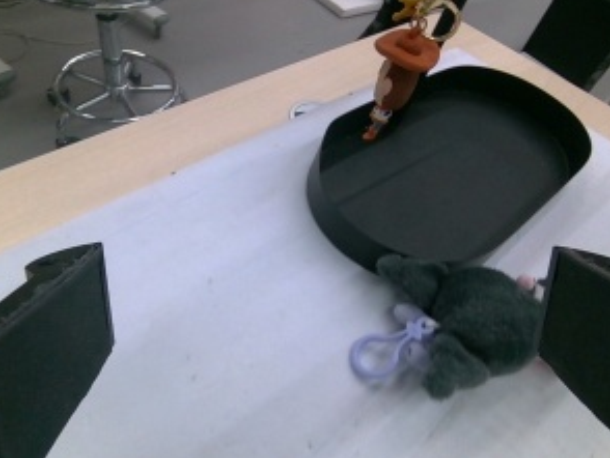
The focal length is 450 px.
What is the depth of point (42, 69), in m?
1.381
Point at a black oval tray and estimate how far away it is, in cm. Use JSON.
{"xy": [422, 193], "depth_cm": 36.4}
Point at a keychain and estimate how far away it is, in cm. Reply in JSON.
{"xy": [407, 46], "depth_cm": 24.9}
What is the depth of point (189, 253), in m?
0.293
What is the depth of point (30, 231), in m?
0.300
